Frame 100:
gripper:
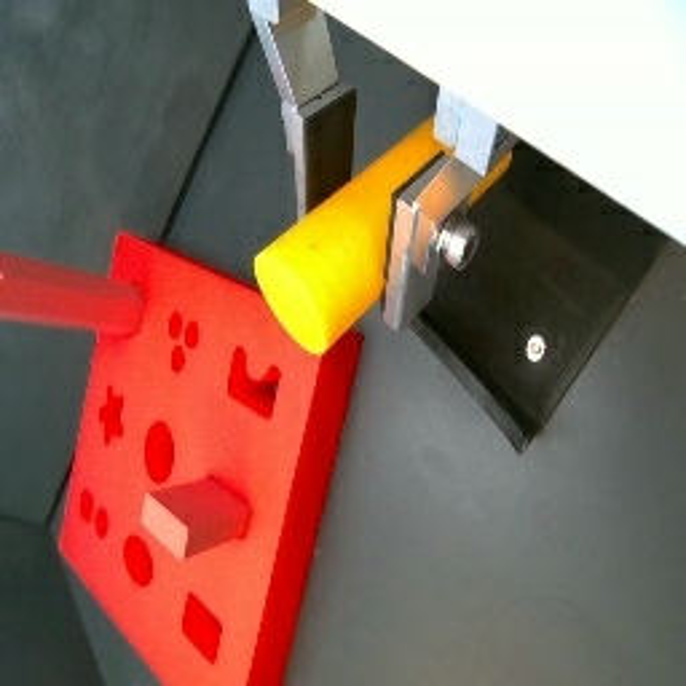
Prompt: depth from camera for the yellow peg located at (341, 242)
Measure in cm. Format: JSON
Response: {"answer_cm": 13.4}

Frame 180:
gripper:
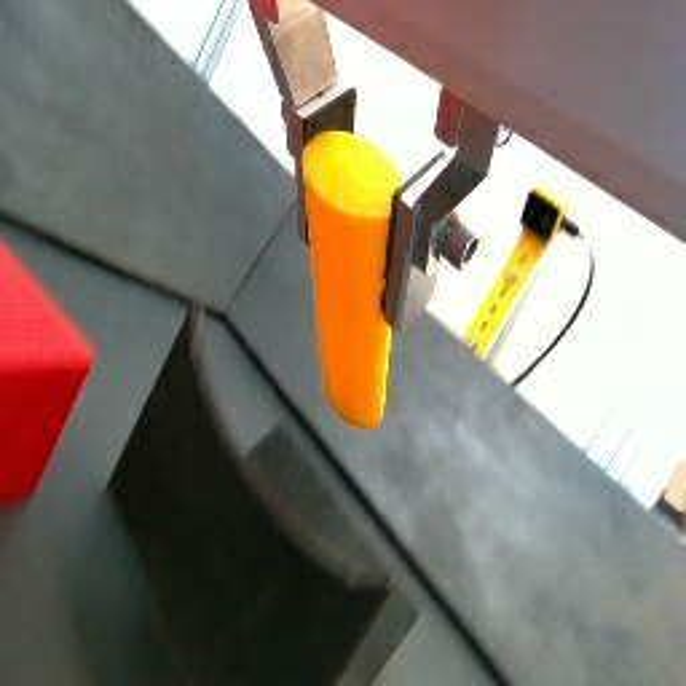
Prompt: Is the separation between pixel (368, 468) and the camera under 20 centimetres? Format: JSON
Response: {"answer": false}

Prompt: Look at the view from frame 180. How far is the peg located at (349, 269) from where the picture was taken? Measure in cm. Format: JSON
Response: {"answer_cm": 12.4}

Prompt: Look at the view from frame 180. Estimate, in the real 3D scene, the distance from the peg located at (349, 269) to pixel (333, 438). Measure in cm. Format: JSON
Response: {"answer_cm": 28.7}

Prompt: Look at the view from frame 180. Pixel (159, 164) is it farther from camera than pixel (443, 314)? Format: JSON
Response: {"answer": false}

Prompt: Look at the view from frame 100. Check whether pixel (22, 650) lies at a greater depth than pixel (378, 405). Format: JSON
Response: {"answer": true}

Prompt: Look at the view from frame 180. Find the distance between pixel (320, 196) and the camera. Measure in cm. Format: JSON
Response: {"answer_cm": 11.8}

